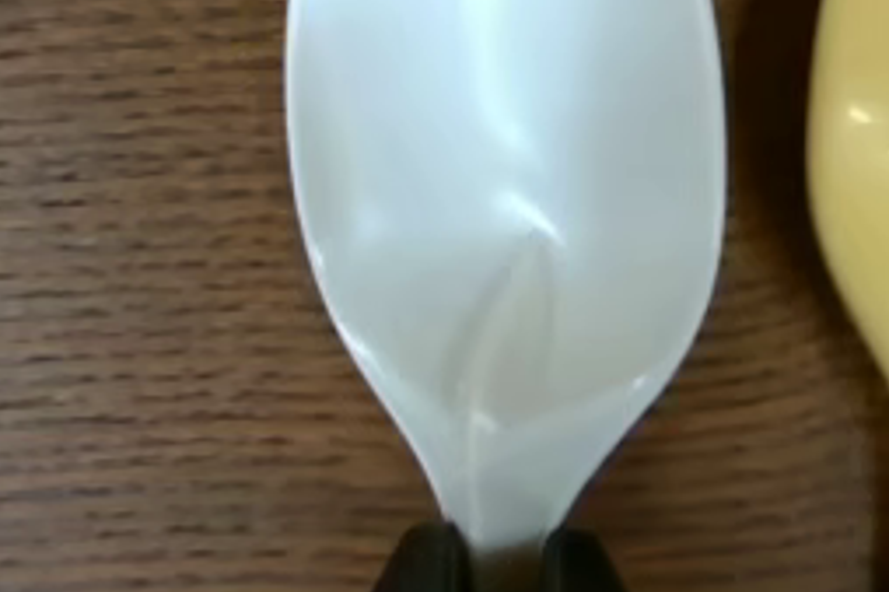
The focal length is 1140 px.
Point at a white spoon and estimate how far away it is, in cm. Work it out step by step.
Pixel: (498, 15)
Edges: (302, 225), (722, 225)
Size in pixels = 722 − 302 = 420 px
Real size ≈ 3.5 cm
Distance from the camera = focal length × real size / size in pixels = 1140 × 3.5 / 420 = 9.5 cm
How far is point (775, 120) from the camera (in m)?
0.10
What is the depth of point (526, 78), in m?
0.09
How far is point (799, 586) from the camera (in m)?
0.10
